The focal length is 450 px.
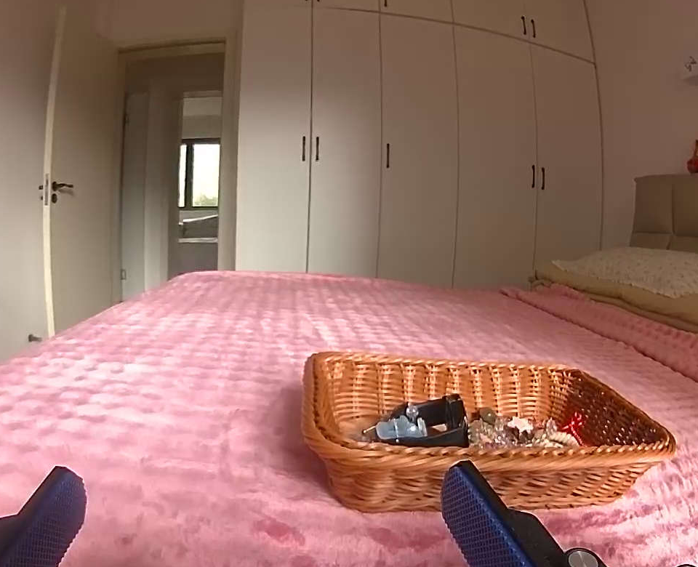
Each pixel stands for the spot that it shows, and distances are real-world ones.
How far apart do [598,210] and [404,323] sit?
2.090 m

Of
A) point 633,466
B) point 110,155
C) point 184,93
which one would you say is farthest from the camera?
point 184,93

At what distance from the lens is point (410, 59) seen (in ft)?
7.022

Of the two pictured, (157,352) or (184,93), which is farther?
(184,93)

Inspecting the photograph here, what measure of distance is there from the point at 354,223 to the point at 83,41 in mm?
1894

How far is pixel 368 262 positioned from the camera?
2.238 metres

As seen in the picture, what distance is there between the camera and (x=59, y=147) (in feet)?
6.239

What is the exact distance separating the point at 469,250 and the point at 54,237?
2.138m

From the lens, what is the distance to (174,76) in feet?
10.721

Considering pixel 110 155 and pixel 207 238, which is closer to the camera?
pixel 110 155

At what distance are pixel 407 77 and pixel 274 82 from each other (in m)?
0.676

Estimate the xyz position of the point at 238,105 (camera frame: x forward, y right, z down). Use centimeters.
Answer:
(207.2, -51.1, -90.7)

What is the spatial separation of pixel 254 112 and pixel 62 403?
1.994 m

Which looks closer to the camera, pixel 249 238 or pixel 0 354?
pixel 0 354

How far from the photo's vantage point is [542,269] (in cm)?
163.8

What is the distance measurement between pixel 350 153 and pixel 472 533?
2.189m

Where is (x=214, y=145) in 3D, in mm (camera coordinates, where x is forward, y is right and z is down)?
(4197, -1288, -1418)

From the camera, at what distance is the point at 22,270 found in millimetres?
1715

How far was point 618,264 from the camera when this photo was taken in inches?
51.27

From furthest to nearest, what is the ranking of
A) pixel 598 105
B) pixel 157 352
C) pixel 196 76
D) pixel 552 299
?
pixel 196 76 → pixel 598 105 → pixel 552 299 → pixel 157 352

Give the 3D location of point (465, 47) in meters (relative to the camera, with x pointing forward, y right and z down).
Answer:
(2.161, 0.686, -1.295)

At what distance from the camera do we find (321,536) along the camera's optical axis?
23.0 centimetres

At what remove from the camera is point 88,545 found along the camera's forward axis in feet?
0.588
